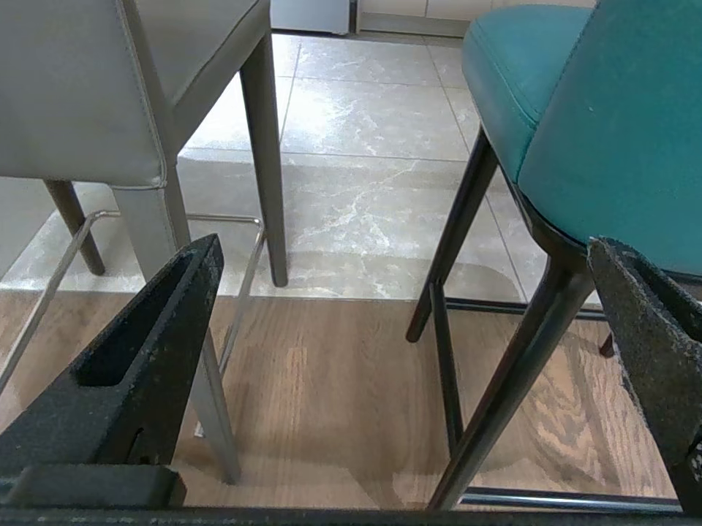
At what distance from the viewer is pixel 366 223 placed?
1147 millimetres

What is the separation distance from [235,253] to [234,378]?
0.321 m

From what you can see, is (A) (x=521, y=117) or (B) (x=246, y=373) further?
(B) (x=246, y=373)

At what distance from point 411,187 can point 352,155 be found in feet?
0.712

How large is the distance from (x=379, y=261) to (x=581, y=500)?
0.601m

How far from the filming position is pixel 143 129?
32.5cm

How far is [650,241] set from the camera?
10.71 inches

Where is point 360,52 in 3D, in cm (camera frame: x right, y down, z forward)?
(4.4, -90.0, 201.9)

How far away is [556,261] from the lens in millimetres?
349

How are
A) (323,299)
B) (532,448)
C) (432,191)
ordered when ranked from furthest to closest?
(432,191) → (323,299) → (532,448)

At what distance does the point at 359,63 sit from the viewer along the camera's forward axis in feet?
6.295

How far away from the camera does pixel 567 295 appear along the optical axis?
356 millimetres

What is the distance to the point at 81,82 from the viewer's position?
29.6 centimetres

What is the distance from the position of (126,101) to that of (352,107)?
1.386 metres

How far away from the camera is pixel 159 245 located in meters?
0.395

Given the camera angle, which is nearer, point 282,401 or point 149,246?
point 149,246

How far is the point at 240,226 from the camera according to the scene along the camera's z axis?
3.638 ft

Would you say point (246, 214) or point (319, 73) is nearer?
point (246, 214)

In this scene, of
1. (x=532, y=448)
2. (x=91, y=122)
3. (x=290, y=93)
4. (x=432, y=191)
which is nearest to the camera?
(x=91, y=122)

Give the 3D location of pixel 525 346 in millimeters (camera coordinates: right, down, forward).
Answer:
(151, 72, 398)

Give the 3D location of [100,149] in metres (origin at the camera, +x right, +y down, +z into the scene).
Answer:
(-0.171, -0.078, 0.331)

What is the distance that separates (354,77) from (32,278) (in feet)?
4.264

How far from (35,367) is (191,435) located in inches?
12.18
